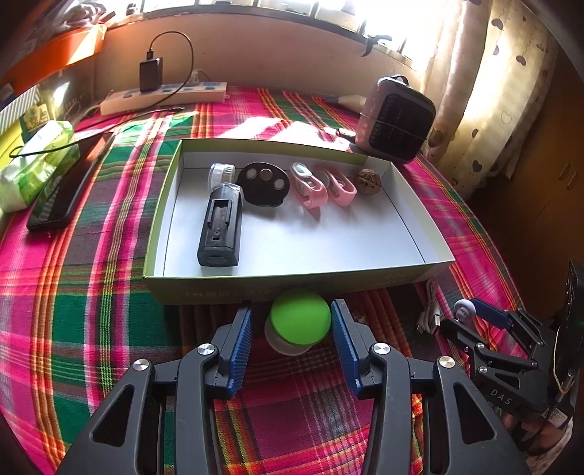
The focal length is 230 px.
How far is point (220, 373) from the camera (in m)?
0.07
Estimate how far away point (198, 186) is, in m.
0.19
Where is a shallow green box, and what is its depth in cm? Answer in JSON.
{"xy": [434, 269], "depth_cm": 17.1}
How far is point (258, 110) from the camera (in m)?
0.34
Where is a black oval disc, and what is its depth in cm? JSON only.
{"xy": [263, 181], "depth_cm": 18.9}
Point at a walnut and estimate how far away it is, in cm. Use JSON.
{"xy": [367, 179], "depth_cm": 22.8}
